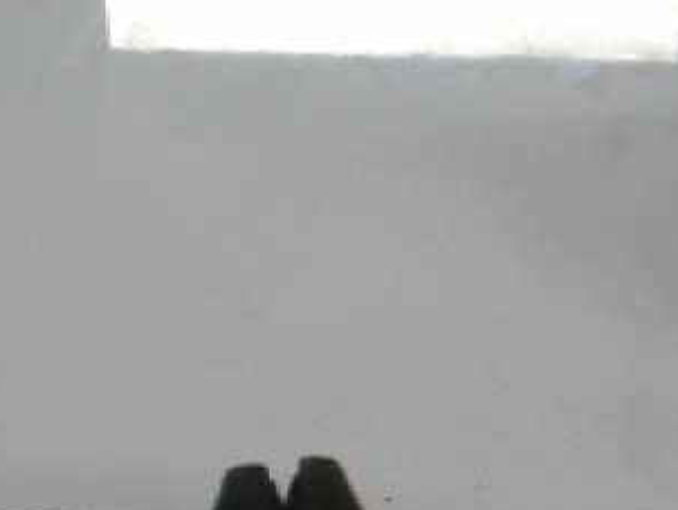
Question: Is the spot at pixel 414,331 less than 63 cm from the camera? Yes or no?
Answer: yes

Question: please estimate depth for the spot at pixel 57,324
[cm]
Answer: 29.0

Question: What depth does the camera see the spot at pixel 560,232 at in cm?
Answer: 30.0

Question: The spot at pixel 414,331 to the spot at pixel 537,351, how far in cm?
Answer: 3.2

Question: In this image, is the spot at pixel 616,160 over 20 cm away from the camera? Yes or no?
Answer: yes

